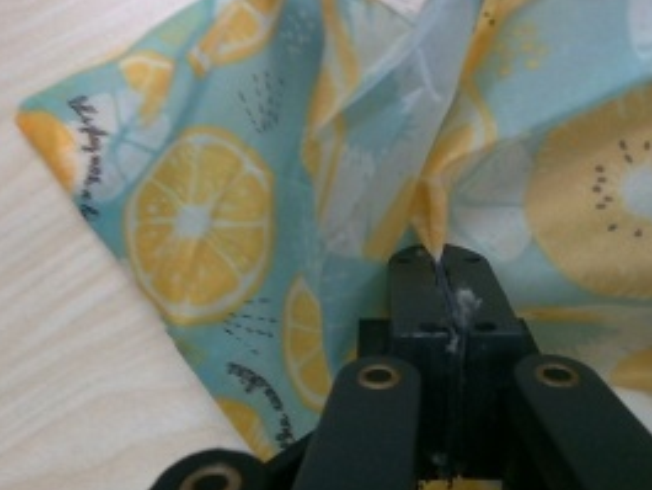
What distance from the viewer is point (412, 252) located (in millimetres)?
116

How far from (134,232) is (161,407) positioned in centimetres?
5.1

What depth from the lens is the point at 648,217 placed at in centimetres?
8.8

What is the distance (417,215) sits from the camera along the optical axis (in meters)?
0.115

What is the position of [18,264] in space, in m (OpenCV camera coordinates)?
(-0.090, 0.006, 0.169)

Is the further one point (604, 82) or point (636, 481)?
point (604, 82)

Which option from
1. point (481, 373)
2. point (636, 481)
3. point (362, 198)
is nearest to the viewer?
point (636, 481)

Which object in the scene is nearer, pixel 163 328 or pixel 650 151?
pixel 650 151

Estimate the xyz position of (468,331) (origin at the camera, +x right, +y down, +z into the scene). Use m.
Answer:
(0.022, 0.013, 0.078)

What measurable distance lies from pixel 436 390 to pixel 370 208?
4.5cm

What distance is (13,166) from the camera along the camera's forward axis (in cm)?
18.2

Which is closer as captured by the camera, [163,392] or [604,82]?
[604,82]

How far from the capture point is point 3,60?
7.88 inches

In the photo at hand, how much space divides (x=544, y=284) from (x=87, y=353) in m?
0.125

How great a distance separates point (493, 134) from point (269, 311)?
7.4 cm

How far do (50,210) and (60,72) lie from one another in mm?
54

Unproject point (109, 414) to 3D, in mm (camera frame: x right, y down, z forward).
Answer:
(-58, 46, 151)

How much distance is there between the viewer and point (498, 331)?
3.05 inches

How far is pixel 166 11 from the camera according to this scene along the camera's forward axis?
0.199 meters

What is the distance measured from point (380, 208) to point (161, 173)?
8.5 cm

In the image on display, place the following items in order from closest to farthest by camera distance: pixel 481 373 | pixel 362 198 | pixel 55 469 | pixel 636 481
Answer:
pixel 636 481, pixel 481 373, pixel 362 198, pixel 55 469

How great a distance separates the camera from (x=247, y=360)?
139 millimetres

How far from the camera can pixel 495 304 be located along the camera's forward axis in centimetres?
8.5
